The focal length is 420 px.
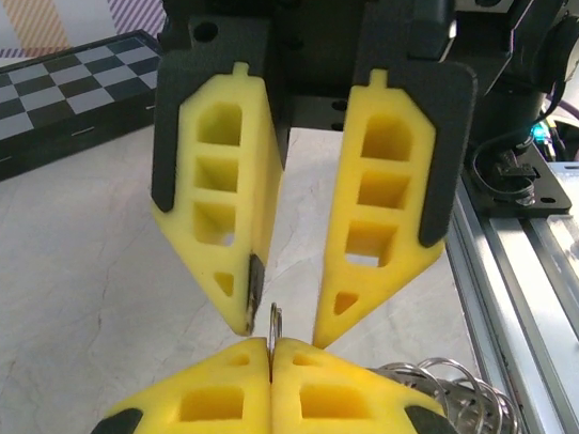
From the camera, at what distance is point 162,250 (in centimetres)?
31.7

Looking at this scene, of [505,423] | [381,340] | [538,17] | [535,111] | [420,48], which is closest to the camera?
[420,48]

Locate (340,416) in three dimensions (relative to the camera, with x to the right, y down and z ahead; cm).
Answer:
(0.9, 3.5, 7.5)

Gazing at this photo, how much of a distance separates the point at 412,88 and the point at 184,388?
0.244 feet

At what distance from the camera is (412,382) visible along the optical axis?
0.761 ft

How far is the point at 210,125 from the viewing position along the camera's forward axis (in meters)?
0.10

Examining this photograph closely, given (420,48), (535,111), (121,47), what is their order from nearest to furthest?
(420,48)
(535,111)
(121,47)

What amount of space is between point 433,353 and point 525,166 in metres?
0.19

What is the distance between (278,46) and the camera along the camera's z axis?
0.11 meters

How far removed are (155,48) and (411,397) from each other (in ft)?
1.74

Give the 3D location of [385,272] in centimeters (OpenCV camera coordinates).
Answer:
(2.1, 1.2, 9.5)

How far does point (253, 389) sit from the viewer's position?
0.07 m

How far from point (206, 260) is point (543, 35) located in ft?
0.98

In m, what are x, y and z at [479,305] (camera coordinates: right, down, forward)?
(0.122, 0.056, 0.276)

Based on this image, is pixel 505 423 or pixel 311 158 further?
pixel 311 158

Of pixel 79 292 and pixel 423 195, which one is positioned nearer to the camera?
pixel 423 195

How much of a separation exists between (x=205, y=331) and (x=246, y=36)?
0.683ft

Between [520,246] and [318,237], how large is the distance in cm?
14.5

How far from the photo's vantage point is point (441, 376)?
0.792 ft

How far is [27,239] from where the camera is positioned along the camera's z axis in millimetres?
328

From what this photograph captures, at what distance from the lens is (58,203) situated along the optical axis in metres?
0.36

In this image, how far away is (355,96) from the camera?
0.301 feet

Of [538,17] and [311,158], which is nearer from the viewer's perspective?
[538,17]
